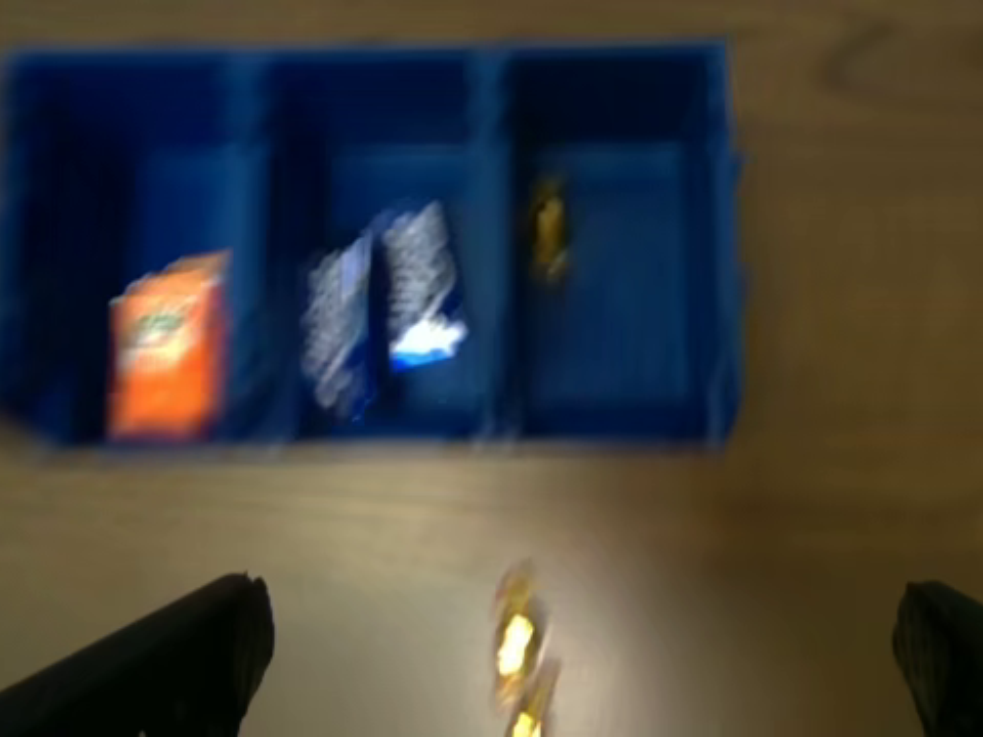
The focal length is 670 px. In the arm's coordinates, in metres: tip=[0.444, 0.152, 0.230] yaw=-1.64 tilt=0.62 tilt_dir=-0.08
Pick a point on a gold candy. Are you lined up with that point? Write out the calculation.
Gold candy: pixel (547, 228)
Going straight down, the gripper lands at: (590, 496)
Offset right in the picture: about -0.025 m
Offset up in the picture: about 0.136 m
Picture right, in the arm's axes = (cos(yaw), sin(yaw)) = (cos(-1.64), sin(-1.64)) = (-0.069, -0.998)
Picture up, in the arm's axes = (-sin(yaw), cos(yaw)) = (0.998, -0.069)
Move = offset right * picture right + offset up * picture up = -0.025 * (-0.069, -0.998) + 0.136 * (0.998, -0.069) = (0.137, 0.016) m
Goal = tip + move = (0.444, 0.152) + (0.137, 0.016) = (0.581, 0.168) m
Length of the move = sqrt(0.137^2 + 0.016^2) = 0.138 m
Lined up (within 0.02 m)? 0.138 >= 0.02, so no
